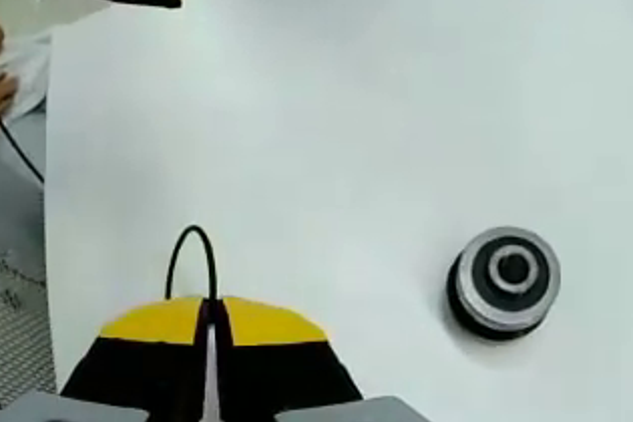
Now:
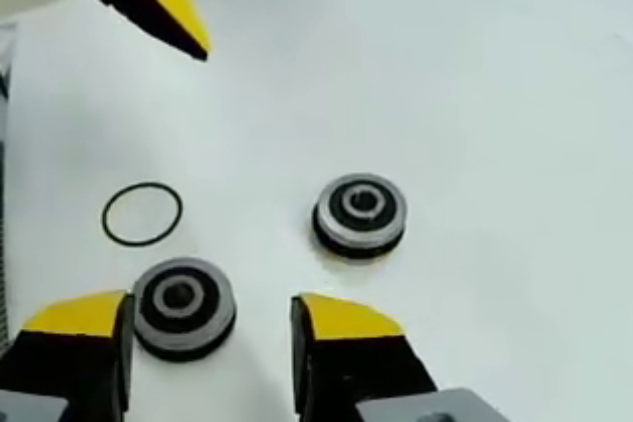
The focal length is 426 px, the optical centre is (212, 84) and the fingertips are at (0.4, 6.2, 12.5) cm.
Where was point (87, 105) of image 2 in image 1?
[127, 119]
